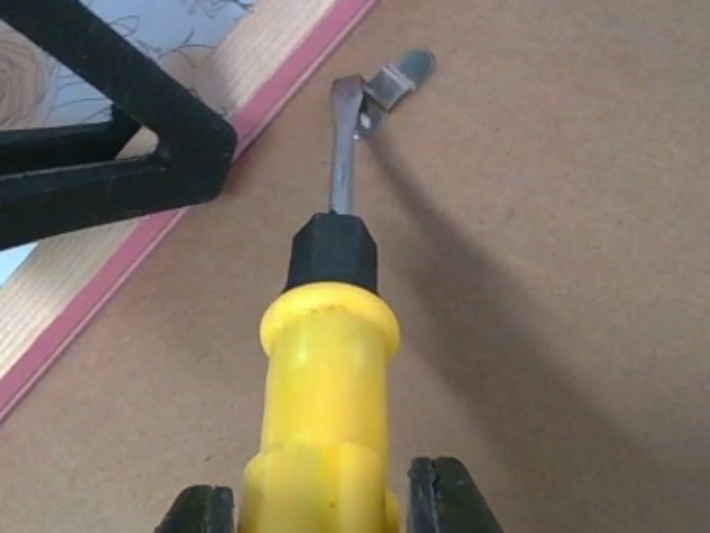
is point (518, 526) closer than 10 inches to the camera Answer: Yes
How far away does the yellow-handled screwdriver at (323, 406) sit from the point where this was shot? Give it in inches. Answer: 3.9 inches or so.
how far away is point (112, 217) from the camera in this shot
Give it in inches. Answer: Close to 5.8 inches.
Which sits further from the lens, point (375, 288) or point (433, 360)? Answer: Point (433, 360), I'd say.
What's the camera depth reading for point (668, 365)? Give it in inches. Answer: Close to 5.5 inches.
